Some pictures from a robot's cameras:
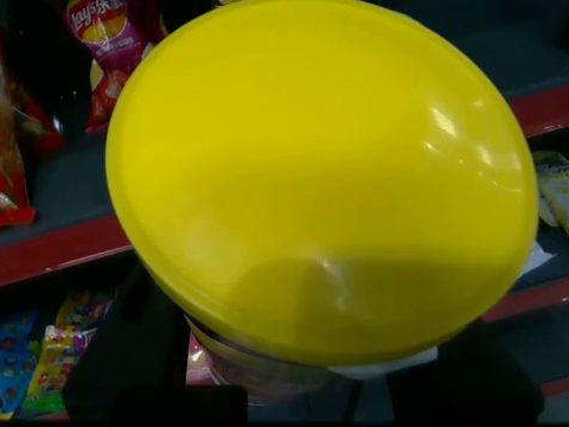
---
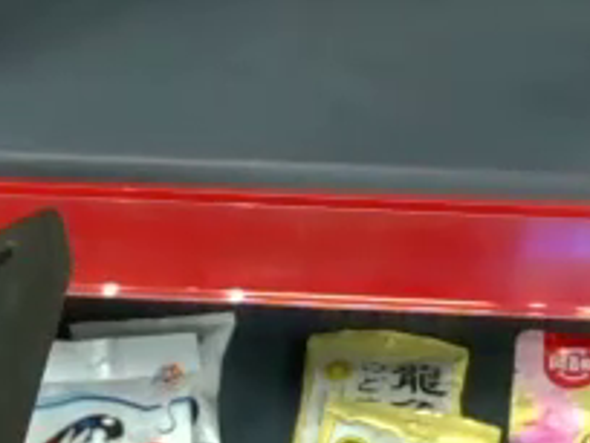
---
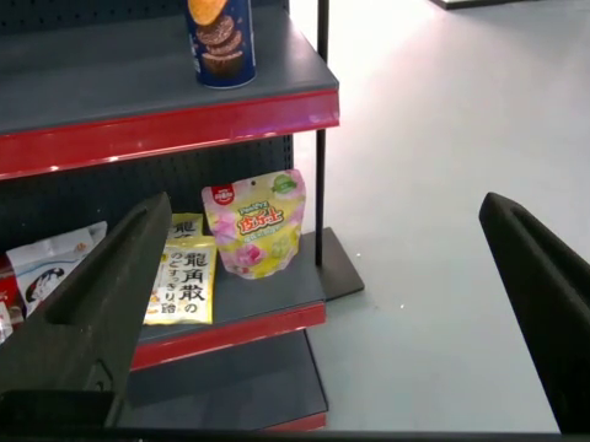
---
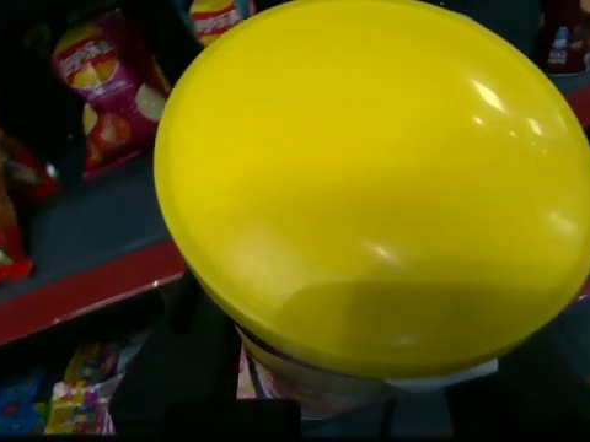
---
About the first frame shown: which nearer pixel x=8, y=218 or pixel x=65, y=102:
Pixel x=8, y=218
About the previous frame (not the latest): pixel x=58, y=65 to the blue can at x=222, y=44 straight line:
23.8 cm
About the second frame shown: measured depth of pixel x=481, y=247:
32.0 cm
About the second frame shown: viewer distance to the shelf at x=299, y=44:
39.7 cm
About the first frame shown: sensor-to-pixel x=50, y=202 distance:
40.9 cm
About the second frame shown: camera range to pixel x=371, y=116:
35.1 cm
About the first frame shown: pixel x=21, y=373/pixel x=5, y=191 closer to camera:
Pixel x=5, y=191
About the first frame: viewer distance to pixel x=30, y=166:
47.7 cm
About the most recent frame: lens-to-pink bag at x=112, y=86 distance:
48.8 cm
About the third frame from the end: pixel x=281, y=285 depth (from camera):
33.4 cm
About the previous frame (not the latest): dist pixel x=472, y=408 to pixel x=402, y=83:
196.2 cm
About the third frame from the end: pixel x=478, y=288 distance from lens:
32.4 cm
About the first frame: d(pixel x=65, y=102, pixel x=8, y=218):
23.5 cm
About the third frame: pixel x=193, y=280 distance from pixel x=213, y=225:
13.3 cm
